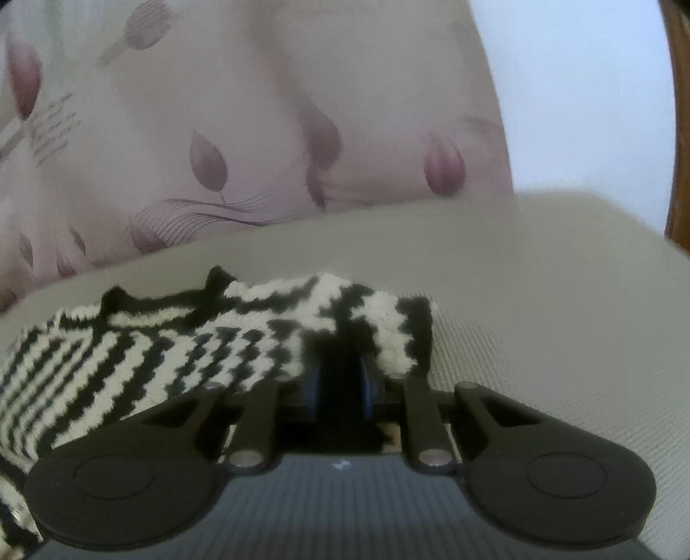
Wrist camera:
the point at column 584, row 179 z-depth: 346 millimetres
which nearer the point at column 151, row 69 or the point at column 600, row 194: the point at column 151, row 69
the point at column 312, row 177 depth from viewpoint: 373 millimetres
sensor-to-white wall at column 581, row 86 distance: 271 millimetres
